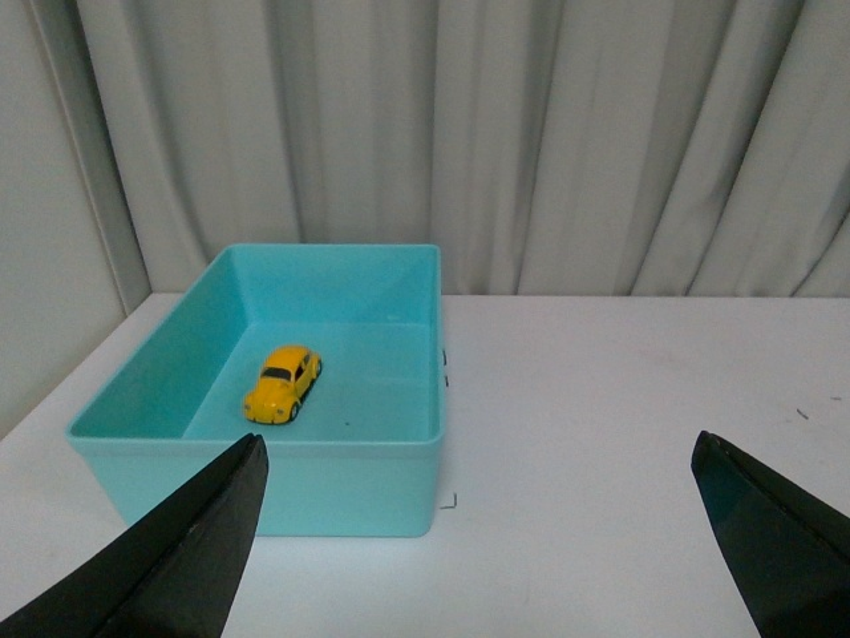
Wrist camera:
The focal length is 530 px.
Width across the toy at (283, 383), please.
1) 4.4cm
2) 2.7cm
1) 4.4cm

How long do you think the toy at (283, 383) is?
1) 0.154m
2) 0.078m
2) 0.078m

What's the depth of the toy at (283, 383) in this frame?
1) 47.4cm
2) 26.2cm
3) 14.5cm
1) 47.4cm

